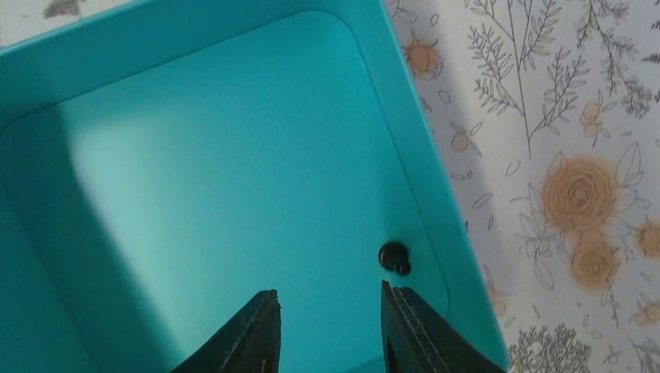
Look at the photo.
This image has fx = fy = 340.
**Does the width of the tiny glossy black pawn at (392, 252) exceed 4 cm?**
No.

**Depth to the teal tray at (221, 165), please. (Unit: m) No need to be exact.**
0.17 m.

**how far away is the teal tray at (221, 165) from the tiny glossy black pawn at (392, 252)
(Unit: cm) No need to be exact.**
10 cm.

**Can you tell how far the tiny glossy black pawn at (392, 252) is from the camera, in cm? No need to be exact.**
17 cm.

